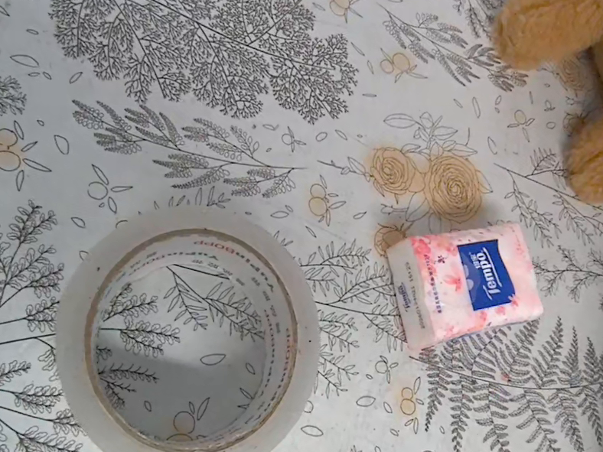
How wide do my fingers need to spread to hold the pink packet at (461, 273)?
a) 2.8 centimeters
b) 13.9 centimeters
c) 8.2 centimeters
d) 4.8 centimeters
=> d
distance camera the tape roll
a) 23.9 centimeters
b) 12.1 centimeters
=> a
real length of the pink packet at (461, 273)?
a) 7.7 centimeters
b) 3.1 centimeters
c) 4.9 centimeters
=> a
